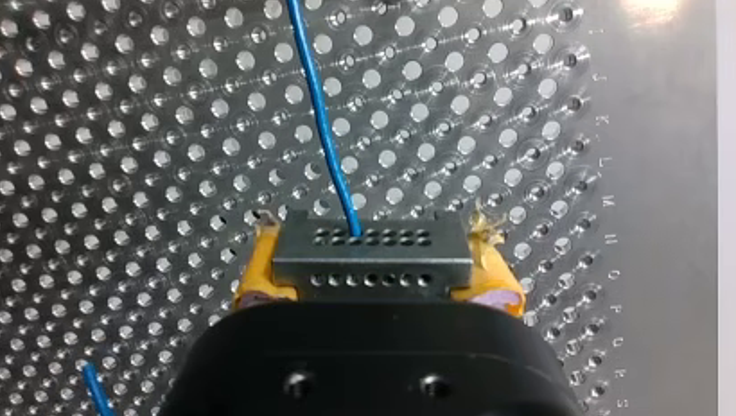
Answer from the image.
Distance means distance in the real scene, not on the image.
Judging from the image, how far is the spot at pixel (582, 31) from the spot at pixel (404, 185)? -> 10.8 centimetres
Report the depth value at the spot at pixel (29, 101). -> 29.3 centimetres
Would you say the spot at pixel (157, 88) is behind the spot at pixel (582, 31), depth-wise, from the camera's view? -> Yes
